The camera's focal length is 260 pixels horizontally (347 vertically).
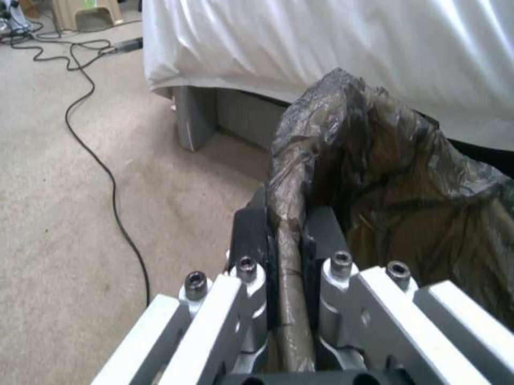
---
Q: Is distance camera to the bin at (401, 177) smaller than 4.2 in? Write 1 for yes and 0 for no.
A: 0
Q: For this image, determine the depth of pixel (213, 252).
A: Approx. 24.1 in.
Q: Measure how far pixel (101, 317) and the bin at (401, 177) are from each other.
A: Approx. 21.8 in.
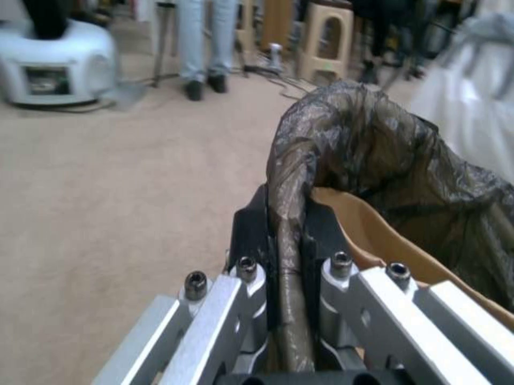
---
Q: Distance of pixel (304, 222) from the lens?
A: Approx. 4.6 in.
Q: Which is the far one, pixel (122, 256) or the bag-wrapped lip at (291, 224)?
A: Pixel (122, 256).
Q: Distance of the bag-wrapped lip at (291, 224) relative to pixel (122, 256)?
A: Approx. 25.5 in.
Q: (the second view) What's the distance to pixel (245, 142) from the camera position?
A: Approx. 45.3 in.
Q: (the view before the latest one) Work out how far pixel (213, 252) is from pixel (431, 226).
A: Approx. 19.6 in.
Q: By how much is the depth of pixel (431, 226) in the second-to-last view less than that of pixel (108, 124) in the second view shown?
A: 36.5 in.
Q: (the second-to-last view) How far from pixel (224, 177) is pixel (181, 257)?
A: Approx. 9.7 in.
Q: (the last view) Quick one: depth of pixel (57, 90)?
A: Approx. 44.2 in.
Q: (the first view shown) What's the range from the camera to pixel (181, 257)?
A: Approx. 23.5 in.
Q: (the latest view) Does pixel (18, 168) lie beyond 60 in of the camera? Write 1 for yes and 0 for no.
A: 0
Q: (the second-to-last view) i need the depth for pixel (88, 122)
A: Approx. 36.7 in.
